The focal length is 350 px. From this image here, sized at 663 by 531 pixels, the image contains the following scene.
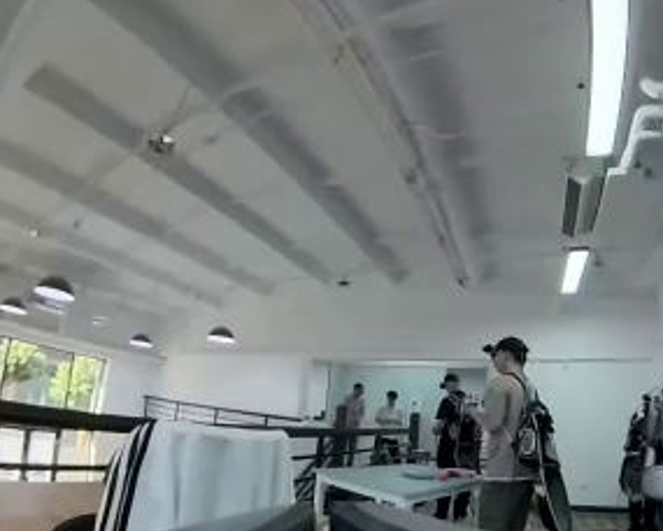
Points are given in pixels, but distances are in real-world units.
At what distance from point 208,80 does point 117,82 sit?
3.163 feet

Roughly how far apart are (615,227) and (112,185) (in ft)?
20.211

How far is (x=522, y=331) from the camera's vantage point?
5.037 meters

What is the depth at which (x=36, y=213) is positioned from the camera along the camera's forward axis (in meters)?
4.507

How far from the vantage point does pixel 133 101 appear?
305.0cm

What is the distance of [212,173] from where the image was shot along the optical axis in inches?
162.50

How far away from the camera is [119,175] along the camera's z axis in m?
4.062

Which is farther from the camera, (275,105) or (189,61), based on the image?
(275,105)

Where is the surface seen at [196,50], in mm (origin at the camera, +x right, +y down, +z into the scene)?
(-1023, -1717, 2521)

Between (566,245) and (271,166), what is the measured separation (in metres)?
3.821

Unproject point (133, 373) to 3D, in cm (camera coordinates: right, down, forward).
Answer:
(-382.2, 198.3, 596.2)

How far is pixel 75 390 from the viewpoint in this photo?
5.257 m

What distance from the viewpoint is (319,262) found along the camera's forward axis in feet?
20.477

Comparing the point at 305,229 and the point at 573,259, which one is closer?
the point at 573,259

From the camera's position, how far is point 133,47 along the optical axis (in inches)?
98.33

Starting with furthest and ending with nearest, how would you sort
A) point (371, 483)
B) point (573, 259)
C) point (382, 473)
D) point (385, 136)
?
point (573, 259) → point (385, 136) → point (382, 473) → point (371, 483)

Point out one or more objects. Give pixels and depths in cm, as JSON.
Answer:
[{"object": "garment", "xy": [196, 478], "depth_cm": 41.5}]

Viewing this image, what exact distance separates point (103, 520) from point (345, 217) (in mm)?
4300
